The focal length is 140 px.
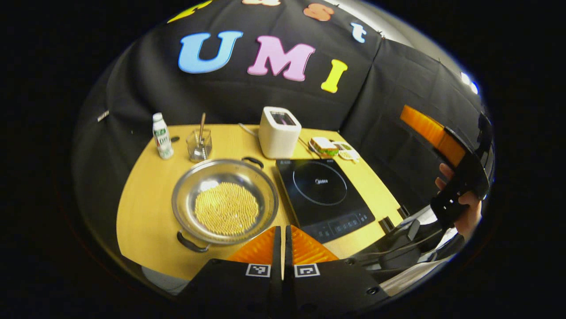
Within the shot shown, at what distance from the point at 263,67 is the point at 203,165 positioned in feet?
2.180

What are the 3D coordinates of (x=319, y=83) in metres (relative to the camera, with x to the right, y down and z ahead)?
(0.219, -0.593, 0.798)

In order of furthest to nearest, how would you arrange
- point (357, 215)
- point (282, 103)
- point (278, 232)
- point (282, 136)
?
point (282, 103) → point (282, 136) → point (357, 215) → point (278, 232)

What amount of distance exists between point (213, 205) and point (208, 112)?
0.643 m

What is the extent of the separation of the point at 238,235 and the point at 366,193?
49.8 centimetres

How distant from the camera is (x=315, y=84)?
801 millimetres

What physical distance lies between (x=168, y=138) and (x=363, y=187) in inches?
31.79

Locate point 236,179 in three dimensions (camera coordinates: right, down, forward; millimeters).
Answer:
(-149, 57, 412)

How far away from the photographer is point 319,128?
1.123m

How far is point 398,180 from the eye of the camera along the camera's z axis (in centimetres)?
87.2

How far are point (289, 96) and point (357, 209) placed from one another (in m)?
0.799

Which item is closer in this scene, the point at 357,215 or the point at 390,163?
the point at 357,215

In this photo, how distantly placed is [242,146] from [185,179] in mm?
327

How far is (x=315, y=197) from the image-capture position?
1.266ft

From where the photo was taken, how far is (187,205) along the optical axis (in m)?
0.299

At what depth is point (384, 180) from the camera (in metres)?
0.947

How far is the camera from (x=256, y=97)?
2.479 ft

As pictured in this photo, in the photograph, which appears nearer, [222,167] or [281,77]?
[222,167]

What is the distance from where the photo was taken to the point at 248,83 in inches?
26.25

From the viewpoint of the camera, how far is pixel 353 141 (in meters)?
1.157

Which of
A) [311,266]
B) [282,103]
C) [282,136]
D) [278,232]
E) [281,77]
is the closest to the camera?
[311,266]

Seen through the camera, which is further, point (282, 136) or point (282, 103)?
point (282, 103)

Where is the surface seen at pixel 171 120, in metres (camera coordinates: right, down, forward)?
(-0.676, -0.284, 0.609)
